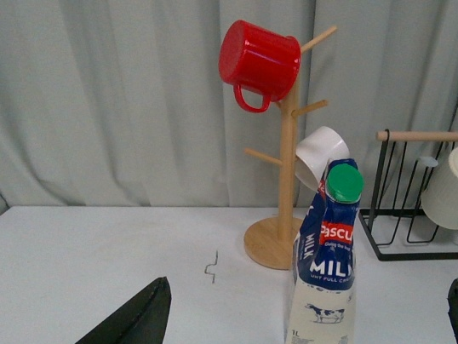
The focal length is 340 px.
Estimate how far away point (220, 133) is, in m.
0.542
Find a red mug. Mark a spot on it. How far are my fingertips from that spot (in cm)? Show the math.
Where the fingertips would meet: at (301, 281), depth ≈ 10.2 cm
Red mug: at (260, 60), depth ≈ 35.6 cm
Ahead = object depth - fingertip depth = 35.6 - 10.2 = 25.4 cm
Right of the fingertips ≈ -2.2 cm
Down from the fingertips ≈ -17.9 cm
Straight-line distance = √(ahead² + right² + down²) = √(25.4² + (-2.2)² + (-17.9)²) = 31.2 cm
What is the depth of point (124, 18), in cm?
43.6
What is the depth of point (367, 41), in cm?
46.7
